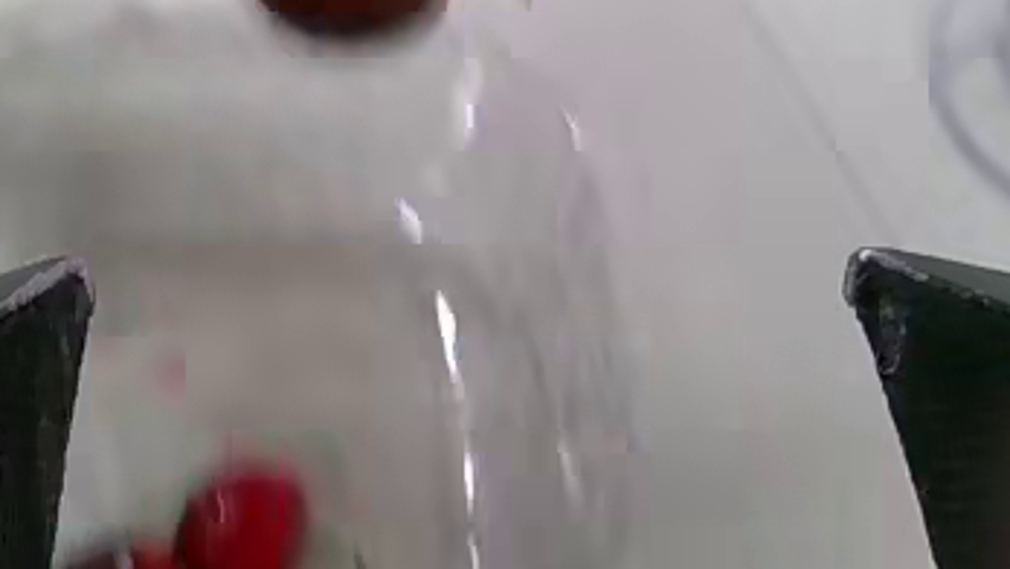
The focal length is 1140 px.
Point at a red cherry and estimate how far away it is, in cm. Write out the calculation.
Position in the image: (245, 518)
Opposite edges: (178, 531), (306, 531)
Apparent span = 306 − 178 = 128 px
True span ≈ 3.0 cm
Depth = focal length × true span ÷ apparent span = 1140 × 3.0 ÷ 128 = 26.7 cm
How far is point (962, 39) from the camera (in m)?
0.417
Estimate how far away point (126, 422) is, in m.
0.290
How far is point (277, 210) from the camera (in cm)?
33.0
